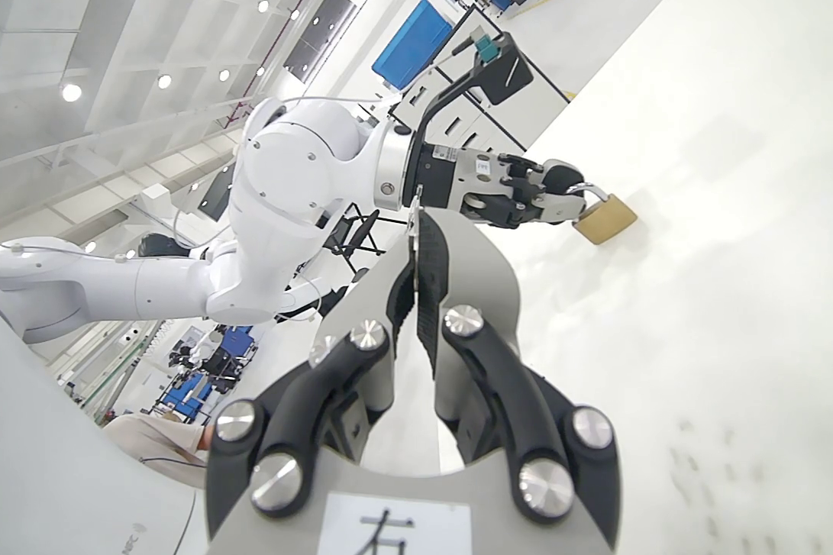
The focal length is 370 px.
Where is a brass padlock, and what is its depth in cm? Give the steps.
Position in the image: (608, 215)
Edge pixels: (577, 229), (612, 194)
Size in pixels = sqrt((612 - 577)^2 + (229 - 194)^2) = 49 px
Real size ≈ 4.1 cm
Depth = focal length * real size / size in pixels = 370 * 4.1 / 49 = 31.0 cm
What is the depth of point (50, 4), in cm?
291.2
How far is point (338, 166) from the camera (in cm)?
29.6
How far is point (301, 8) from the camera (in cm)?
567.2
